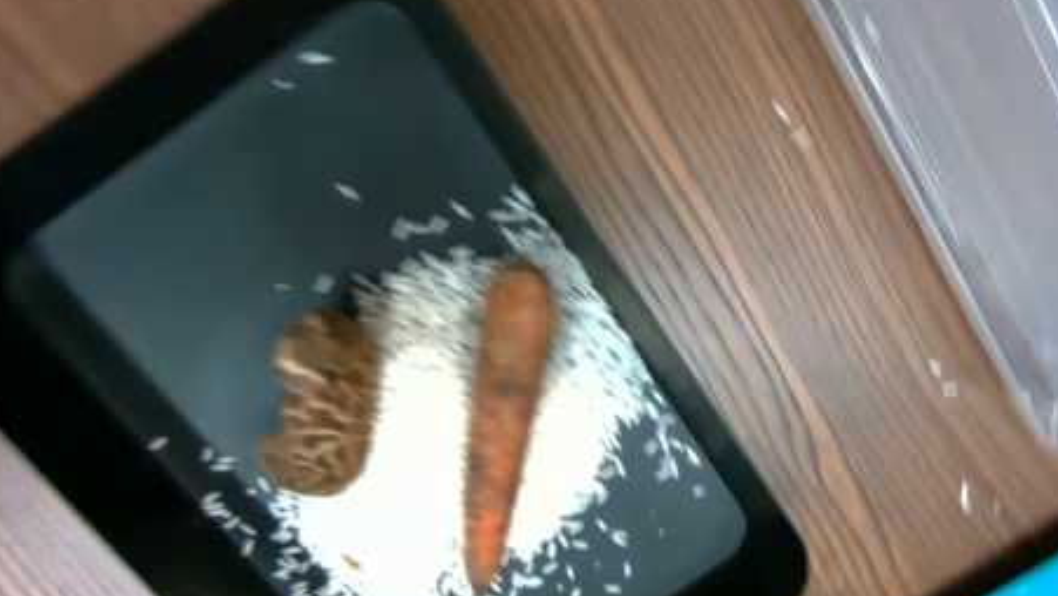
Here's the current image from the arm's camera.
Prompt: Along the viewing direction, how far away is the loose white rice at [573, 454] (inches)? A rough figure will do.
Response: ~12 in

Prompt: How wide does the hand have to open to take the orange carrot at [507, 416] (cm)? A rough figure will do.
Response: ~2 cm

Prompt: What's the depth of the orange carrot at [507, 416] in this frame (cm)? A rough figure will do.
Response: ~26 cm

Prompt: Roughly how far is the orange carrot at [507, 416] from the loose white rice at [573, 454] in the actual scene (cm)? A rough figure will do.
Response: ~4 cm

